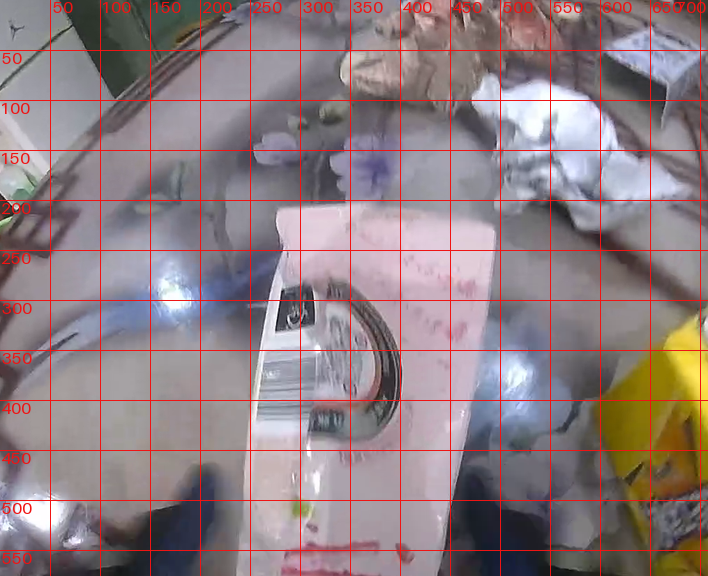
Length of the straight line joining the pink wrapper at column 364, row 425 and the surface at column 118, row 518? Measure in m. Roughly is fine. 0.11 m
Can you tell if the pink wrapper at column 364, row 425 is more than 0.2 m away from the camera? no
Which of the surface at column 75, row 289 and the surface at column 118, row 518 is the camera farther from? the surface at column 75, row 289
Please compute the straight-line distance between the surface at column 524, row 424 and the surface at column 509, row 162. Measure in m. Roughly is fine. 0.10 m
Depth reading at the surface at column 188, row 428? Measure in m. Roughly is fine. 0.14 m
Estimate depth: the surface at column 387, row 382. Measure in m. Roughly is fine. 0.09 m
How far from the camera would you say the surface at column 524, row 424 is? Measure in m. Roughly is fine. 0.13 m
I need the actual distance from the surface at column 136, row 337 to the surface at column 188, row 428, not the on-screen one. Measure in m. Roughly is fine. 0.05 m
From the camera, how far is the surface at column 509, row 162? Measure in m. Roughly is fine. 0.16 m
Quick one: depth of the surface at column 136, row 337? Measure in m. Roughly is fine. 0.17 m
